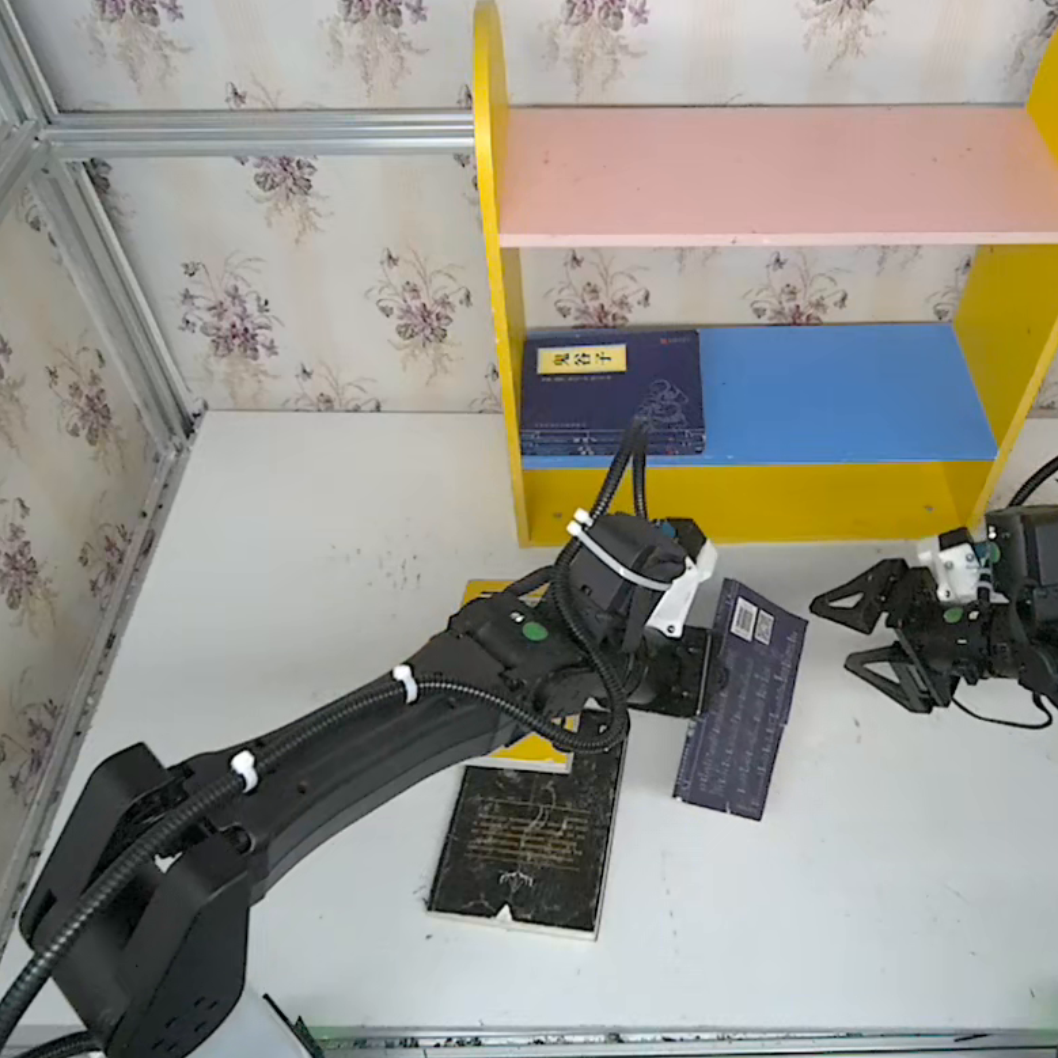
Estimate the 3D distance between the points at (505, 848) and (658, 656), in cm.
28.2
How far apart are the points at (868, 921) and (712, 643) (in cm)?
32.4
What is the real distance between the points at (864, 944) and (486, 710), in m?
0.476
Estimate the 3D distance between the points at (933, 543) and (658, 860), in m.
0.367
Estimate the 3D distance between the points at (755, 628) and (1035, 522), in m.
0.255
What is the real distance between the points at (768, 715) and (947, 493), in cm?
43.1
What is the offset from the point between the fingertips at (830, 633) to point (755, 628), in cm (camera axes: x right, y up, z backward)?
-6.6, 0.6, 1.0
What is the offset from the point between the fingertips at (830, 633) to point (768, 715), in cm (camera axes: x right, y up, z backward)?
-5.2, -7.3, -1.3
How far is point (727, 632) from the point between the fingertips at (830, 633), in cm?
10.3
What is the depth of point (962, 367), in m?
1.094
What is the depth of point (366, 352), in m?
1.213
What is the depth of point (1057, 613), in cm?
68.3
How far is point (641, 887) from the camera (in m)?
0.862
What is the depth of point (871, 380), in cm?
108.7
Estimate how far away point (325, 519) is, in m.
1.142
